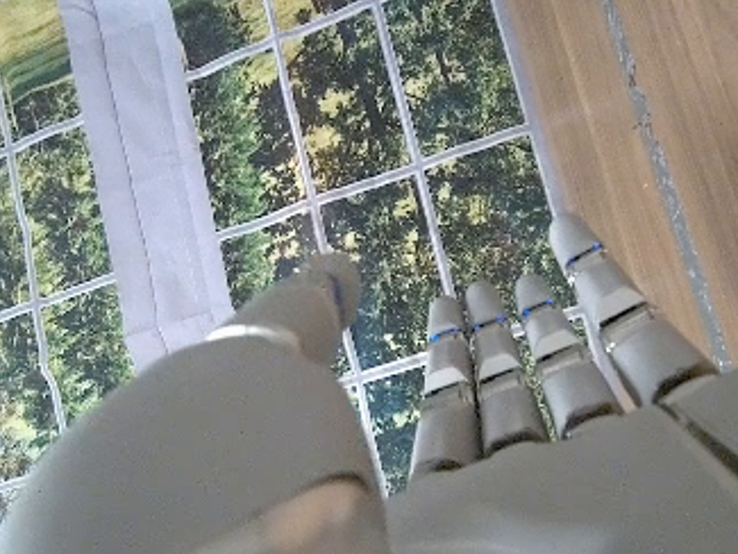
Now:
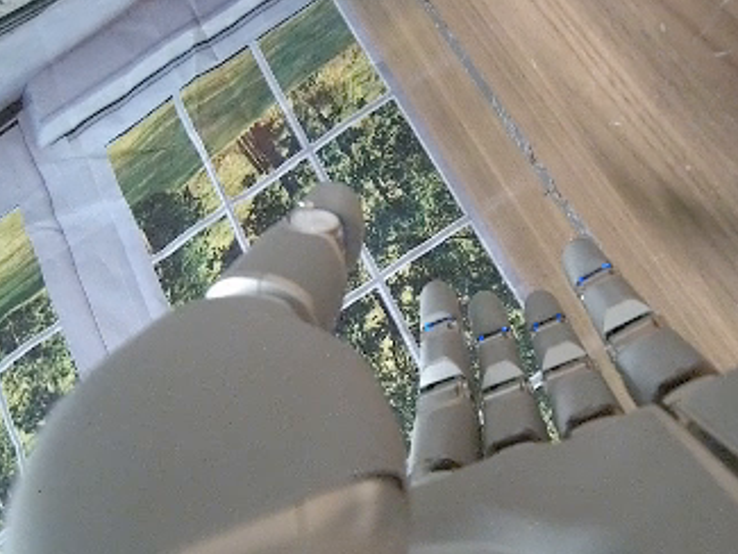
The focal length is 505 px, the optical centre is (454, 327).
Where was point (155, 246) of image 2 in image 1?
[192, 62]
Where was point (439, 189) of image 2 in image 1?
[505, 86]
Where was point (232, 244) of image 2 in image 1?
[274, 83]
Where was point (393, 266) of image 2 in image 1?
[437, 157]
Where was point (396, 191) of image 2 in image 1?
[458, 75]
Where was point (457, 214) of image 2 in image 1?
[518, 119]
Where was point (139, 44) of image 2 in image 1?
out of view
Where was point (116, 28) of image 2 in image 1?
out of view
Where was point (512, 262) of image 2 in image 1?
[563, 188]
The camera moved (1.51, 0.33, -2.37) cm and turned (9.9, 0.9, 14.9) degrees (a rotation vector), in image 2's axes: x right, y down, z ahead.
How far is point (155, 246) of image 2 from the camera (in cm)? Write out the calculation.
In image 1: (192, 62)
Lens distortion: small, but non-square pixels can throw off triangulation
Estimated depth ≈ 68.7 cm
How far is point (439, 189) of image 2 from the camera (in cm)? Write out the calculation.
In image 1: (505, 86)
Lens distortion: small, but non-square pixels can throw off triangulation
Estimated depth ≈ 63.0 cm
